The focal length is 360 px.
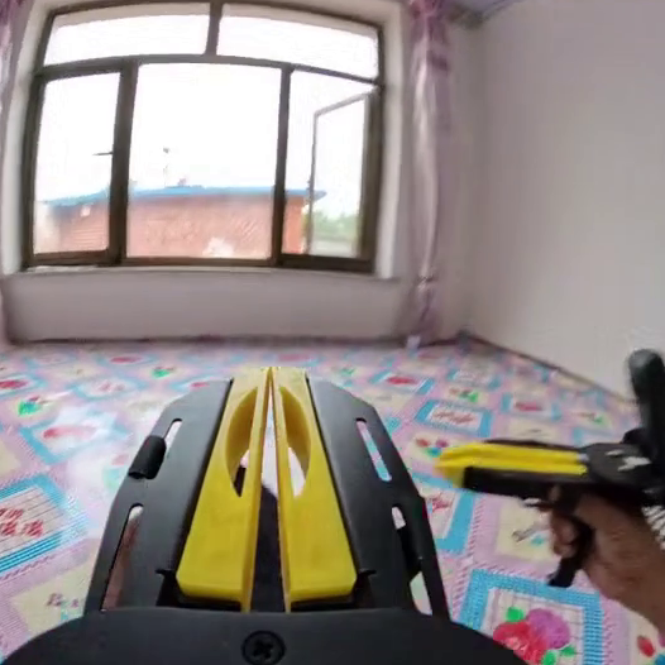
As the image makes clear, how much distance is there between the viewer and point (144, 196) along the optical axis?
1531 mm

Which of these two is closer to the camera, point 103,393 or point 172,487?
point 172,487

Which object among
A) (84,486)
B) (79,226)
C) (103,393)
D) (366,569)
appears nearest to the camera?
(366,569)

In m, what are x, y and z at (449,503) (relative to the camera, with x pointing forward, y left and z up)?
(0.586, -0.222, -0.302)

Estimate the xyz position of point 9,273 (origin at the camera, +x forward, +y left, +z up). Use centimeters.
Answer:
(117.5, 143.4, 32.3)

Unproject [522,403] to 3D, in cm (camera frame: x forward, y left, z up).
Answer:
(113.9, -66.8, -22.7)

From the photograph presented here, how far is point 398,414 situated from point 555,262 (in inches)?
46.38

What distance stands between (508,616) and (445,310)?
70.14 inches

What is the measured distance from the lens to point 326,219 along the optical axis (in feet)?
6.347

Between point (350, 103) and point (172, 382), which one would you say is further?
point (350, 103)

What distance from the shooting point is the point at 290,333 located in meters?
1.726

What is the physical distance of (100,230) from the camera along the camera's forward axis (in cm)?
148.1

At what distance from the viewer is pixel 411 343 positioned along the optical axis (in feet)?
6.101

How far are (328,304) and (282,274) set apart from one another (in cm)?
27.2

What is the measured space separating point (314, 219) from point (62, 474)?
5.615ft

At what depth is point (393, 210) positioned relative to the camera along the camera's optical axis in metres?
1.868

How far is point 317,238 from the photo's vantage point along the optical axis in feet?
6.335

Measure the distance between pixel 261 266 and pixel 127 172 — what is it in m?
0.826

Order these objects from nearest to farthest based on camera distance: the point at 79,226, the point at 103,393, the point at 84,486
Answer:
the point at 84,486 < the point at 103,393 < the point at 79,226

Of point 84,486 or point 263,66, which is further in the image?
point 263,66

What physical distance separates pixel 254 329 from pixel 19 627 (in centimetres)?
149.7

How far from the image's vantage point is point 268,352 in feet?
4.767

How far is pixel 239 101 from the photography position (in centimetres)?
160.6
